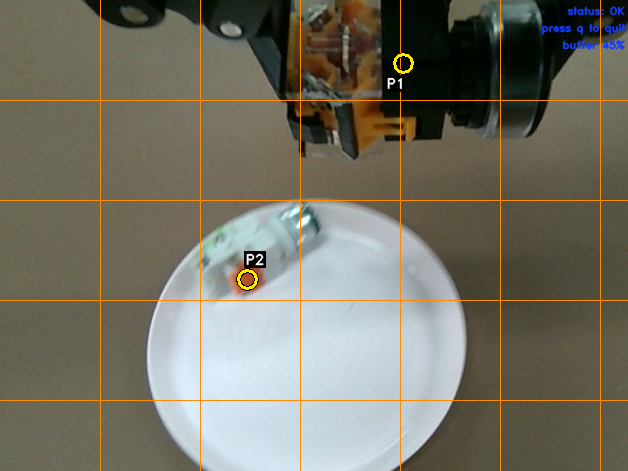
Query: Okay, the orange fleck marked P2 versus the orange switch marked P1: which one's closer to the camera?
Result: The orange switch is nearer.
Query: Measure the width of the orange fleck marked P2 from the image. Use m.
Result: Close to 0.020 meters.
